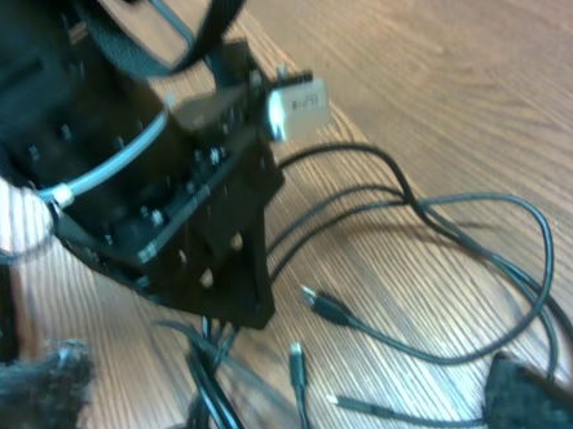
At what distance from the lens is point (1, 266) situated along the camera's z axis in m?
0.421

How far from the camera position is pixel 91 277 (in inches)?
15.55

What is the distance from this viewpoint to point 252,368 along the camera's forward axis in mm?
305

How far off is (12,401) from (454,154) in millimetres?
347

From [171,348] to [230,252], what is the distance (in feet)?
0.578

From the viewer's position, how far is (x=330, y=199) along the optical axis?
1.186 feet

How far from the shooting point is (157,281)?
0.151 metres

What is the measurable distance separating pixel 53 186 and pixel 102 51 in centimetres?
4.8

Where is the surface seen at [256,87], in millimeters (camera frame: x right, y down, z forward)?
(-14, -58, 193)

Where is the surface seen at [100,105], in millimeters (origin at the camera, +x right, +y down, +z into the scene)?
(-59, -35, 134)

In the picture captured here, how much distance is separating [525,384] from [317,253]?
259 millimetres

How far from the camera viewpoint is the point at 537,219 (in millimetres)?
301

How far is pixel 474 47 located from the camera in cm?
40.6

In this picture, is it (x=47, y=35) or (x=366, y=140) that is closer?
(x=47, y=35)

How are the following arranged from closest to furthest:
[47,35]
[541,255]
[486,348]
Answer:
1. [47,35]
2. [486,348]
3. [541,255]

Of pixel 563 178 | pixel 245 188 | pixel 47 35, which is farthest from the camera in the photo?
pixel 563 178

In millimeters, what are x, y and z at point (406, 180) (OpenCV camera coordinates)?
(99, -28, 346)

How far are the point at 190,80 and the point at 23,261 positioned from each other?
0.271m

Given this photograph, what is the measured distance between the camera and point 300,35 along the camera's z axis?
492 mm

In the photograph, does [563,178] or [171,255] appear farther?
[563,178]

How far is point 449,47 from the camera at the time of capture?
415mm

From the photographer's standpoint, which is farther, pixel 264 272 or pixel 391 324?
pixel 391 324

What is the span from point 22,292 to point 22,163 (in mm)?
336
